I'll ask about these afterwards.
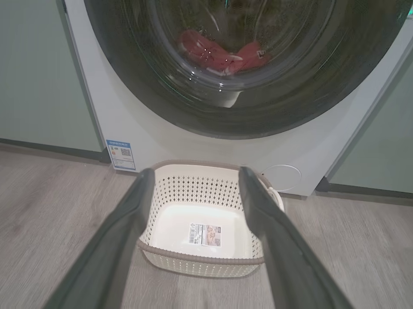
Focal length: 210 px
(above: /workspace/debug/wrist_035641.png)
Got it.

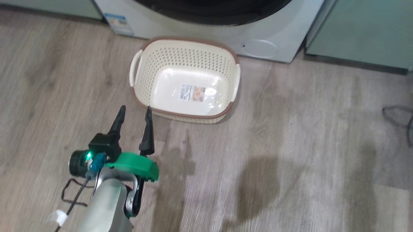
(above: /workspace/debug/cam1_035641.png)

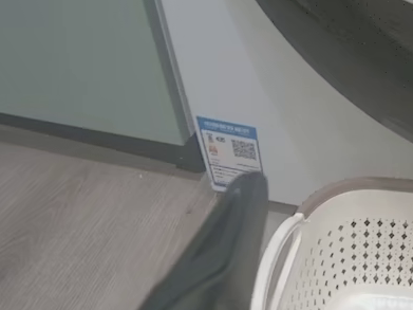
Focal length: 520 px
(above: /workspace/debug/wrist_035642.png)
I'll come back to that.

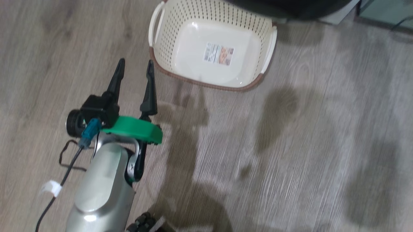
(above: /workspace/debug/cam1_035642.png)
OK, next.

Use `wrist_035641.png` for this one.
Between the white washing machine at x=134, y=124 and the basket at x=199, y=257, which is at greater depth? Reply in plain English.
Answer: Farther: the white washing machine
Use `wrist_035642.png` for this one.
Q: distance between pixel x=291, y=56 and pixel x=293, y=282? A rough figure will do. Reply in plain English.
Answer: roughly 20 cm
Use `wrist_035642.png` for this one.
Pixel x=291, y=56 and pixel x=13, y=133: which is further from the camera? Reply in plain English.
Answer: pixel x=13, y=133
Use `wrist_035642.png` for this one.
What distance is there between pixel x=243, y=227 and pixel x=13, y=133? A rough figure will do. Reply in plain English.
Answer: Close to 85 cm.
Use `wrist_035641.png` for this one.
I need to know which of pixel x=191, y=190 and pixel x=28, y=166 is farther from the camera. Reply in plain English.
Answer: The farther one is pixel x=28, y=166.
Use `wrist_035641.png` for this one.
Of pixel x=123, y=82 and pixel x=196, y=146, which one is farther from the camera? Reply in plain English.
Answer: Pixel x=196, y=146, I'd say.
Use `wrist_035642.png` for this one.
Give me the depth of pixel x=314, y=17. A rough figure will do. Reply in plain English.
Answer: 40 cm or so.
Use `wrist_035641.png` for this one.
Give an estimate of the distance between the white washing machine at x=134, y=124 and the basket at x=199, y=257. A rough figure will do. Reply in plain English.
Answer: About 36 cm apart.
